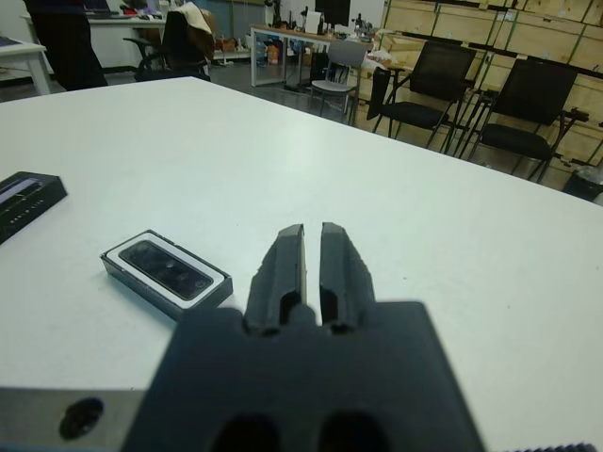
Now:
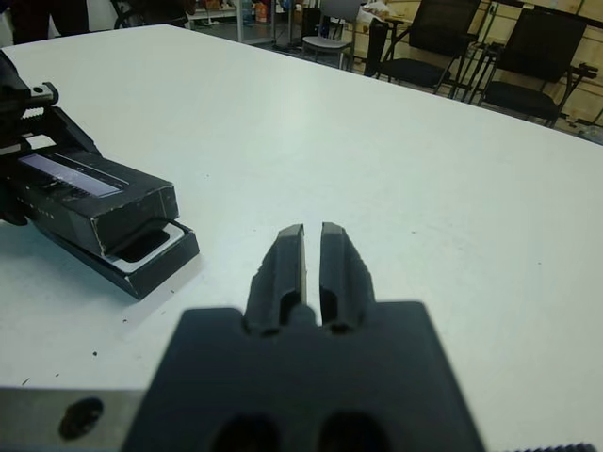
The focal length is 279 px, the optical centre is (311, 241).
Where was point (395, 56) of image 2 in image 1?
[396, 100]
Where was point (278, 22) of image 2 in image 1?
[288, 63]
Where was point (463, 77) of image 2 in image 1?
[460, 119]
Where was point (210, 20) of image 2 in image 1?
[225, 60]
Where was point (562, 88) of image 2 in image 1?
[555, 130]
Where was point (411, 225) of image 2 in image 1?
[403, 272]
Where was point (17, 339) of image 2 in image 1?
[98, 359]
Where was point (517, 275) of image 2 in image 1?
[490, 317]
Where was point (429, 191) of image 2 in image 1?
[420, 241]
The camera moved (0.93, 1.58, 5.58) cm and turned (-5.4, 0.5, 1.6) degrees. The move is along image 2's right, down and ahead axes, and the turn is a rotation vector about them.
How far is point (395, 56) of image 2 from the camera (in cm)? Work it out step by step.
In image 1: (396, 100)
Lens distortion: small
Without the rotation = (396, 100) rotated by (5.4, -0.5, -1.6) degrees = (393, 63)
Disparity in y = 63 - 56 = 7 px, too small to triangulate
Depth ≈ 231.0 cm
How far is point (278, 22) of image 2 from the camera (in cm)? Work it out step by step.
In image 1: (288, 63)
Lens distortion: small
Without the rotation = (288, 63) rotated by (5.4, -0.5, -1.6) degrees = (278, 24)
Disparity in y = 24 - 22 = 2 px, too small to triangulate
Depth ≈ 391.9 cm
